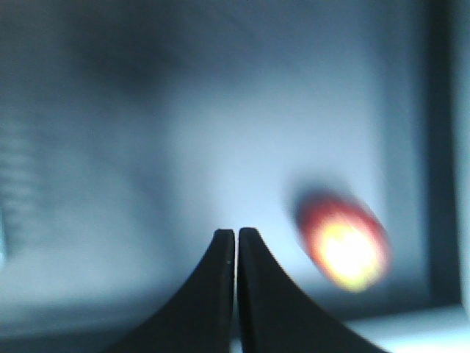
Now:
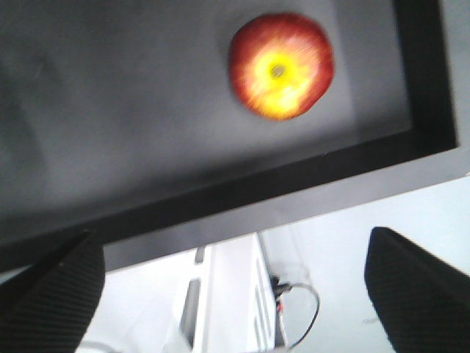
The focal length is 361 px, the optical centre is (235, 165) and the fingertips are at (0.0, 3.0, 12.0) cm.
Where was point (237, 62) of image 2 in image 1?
[311, 225]
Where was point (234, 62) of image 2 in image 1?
[308, 224]
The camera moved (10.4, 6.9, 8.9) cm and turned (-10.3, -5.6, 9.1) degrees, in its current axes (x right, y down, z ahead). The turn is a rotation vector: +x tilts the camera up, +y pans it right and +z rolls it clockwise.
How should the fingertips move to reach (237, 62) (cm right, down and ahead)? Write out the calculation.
Match in image 1: (311, 225)
Lens distortion: small
Without the rotation = (311, 225) rotated by (10.3, 5.6, -9.1) degrees = (351, 145)
Shift in x = 351 − 237 = 114 px
Pixels from centre = 351 − 235 = 116 px
Depth = (focal length × move right − pixels from centre × move ahead) / shift = (361 × 10.4 − 116 × 8.9) / 114 = (3754.4 − 1032.4) / 114 = 2722 / 114 = 23.9 cm
Right of the camera = (x − centre x) × depth / focal length = (237 − 235) × 23.9 / 361 = 0.1 cm
Down from the camera = (y − centre y) × depth / focal length = (62 − 165) × 23.9 / 361 = -6.8 cm
From the fingertips = (right, down, depth) − fingertips = (0.1, -6.8, 23.9) − (0.0, 3.0, 12.0) = (0.1, -9.8, 11.9) cm
Between the fingers? no
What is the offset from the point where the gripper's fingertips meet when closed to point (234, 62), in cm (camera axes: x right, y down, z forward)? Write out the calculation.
Match in image 1: (308, 224)
Lens distortion: small
Without the rotation = (308, 224) rotated by (10.3, 5.6, -9.1) degrees = (348, 144)
Shift in x = 348 − 234 = 114 px
Pixels from centre = 348 − 235 = 113 px
Depth = (focal length × move right − pixels from centre × move ahead) / shift = (361 × 10.4 − 113 × 8.9) / 114 = (3754.4 − 1005.7) / 114 = 2748.7 / 114 = 24.1 cm
Right of the camera = (x − centre x) × depth / focal length = (234 − 235) × 24.1 / 361 = -0.1 cm
Down from the camera = (y − centre y) × depth / focal length = (62 − 165) × 24.1 / 361 = -6.9 cm
From the fingertips = (right, down, depth) − fingertips = (-0.1, -6.9, 24.1) − (0.0, 3.0, 12.0) = (-0.1, -9.9, 12.1) cm
Between the fingers? no
